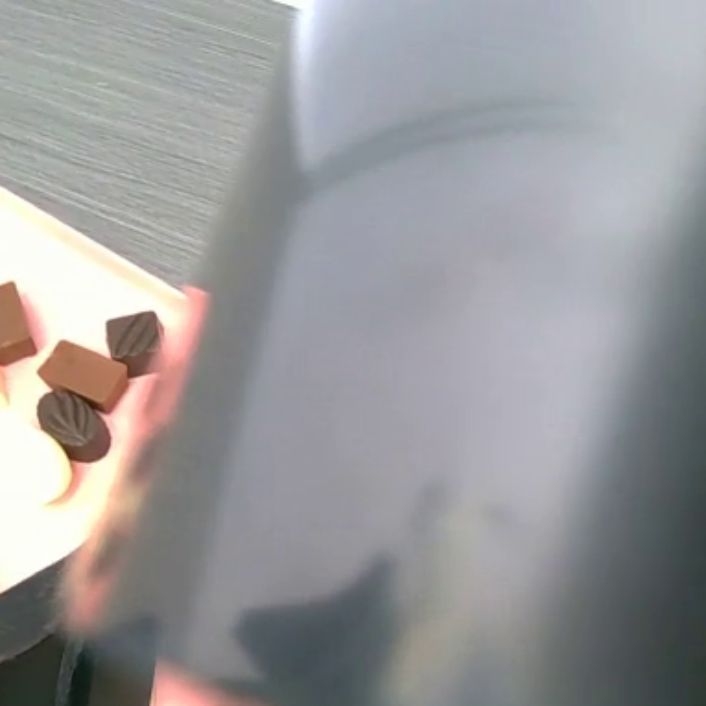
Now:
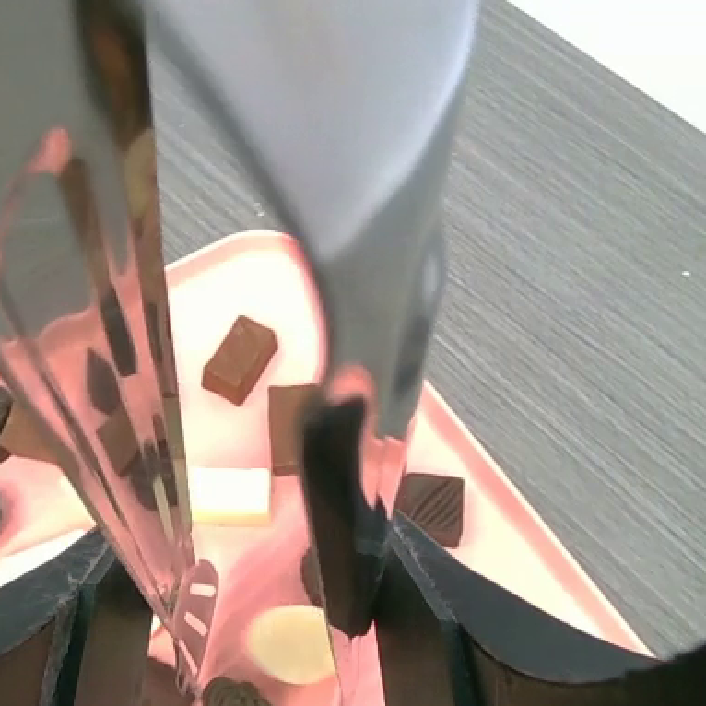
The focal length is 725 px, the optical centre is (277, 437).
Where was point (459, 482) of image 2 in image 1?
[155, 316]
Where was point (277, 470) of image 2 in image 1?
[0, 360]
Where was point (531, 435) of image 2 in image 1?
[217, 270]
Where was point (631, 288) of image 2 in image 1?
[276, 139]
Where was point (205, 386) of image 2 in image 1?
out of view
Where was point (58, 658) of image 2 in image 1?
on the gripper
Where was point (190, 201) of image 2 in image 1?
out of view
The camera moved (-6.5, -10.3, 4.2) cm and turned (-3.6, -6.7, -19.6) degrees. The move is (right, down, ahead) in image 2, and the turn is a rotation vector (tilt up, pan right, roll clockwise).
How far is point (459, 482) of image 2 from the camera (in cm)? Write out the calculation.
Match in image 1: (155, 316)
Lens distortion: small
Corrected for the turn = (155, 316) rotated by (3.6, 6.7, 19.6) degrees = (294, 251)
Shift in y = 251 - 482 = -231 px
Pixels from centre = 251 - 437 = -186 px
Depth = (focal length * move down - pixels from centre * move ahead) / shift = (725 * (-10.3) - (-186) * 4.2) / (-231) = (-7467.5 - (-781.2)) / (-231) = -6686.3 / (-231) = 28.9 cm
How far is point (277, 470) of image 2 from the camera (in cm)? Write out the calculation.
Match in image 1: (0, 360)
Lens distortion: small
Corrected for the turn = (0, 360) rotated by (3.6, 6.7, 19.6) degrees = (137, 245)
Shift in y = 245 - 470 = -225 px
Pixels from centre = 245 - 437 = -192 px
Depth = (focal length * move down - pixels from centre * move ahead) / shift = (725 * (-10.3) - (-192) * 4.2) / (-225) = (-7467.5 - (-806.4)) / (-225) = -6661.1 / (-225) = 29.6 cm
